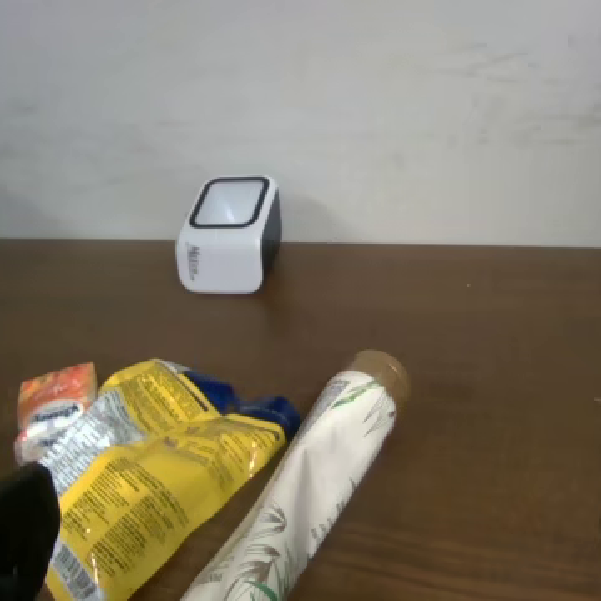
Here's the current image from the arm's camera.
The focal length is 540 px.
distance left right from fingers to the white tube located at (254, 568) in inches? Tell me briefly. Should be 1.1 inches to the left.
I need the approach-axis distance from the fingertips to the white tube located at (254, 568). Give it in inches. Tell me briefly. 3.2 inches from the fingertips.
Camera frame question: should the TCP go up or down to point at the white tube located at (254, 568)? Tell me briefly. Looks like down.
